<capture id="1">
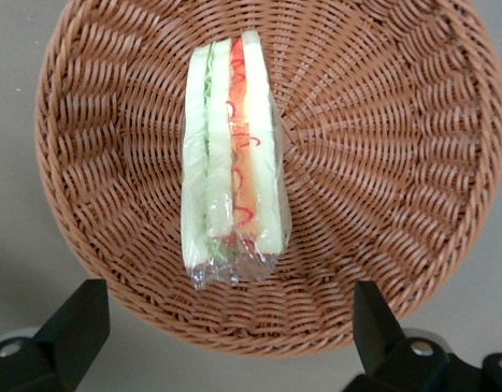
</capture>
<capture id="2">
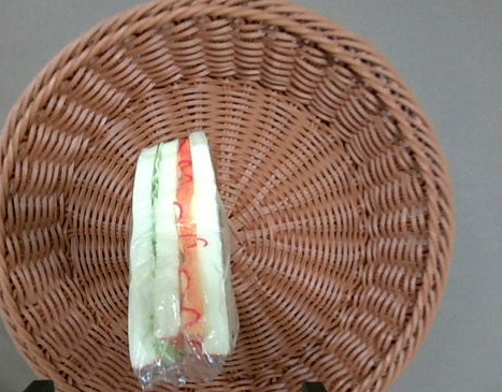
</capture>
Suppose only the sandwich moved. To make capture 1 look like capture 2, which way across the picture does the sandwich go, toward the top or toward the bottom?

toward the bottom

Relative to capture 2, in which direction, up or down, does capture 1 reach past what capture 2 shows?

down

